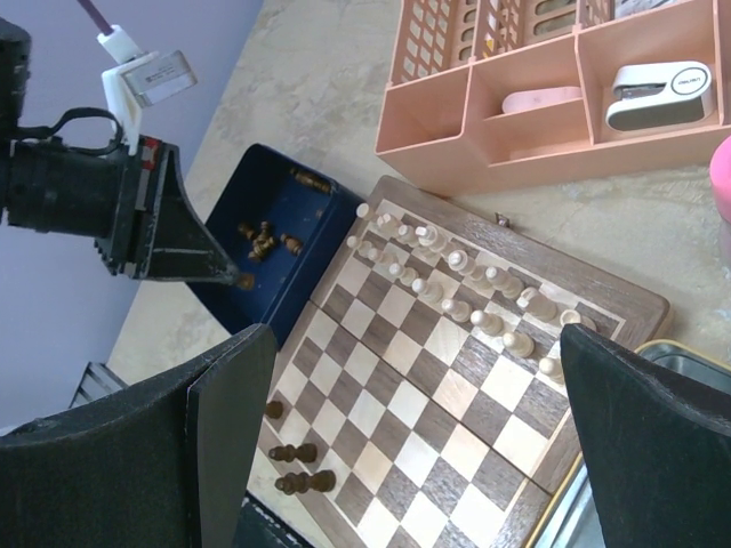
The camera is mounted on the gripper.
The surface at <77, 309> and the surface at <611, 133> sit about 0.754 meters from each other.
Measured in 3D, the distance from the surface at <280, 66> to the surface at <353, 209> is 0.351 meters.
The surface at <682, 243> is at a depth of 0.313 meters.
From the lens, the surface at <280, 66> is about 0.726 meters away.
